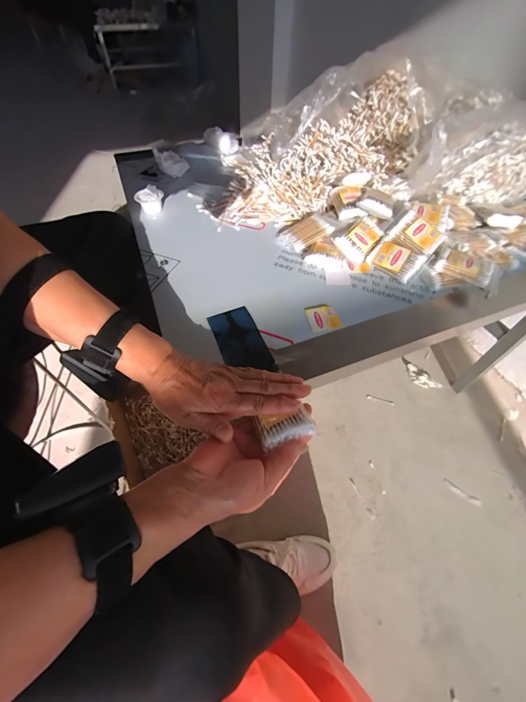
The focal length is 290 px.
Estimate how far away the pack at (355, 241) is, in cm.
48.7
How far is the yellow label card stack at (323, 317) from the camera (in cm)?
42.3
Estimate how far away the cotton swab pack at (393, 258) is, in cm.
47.3
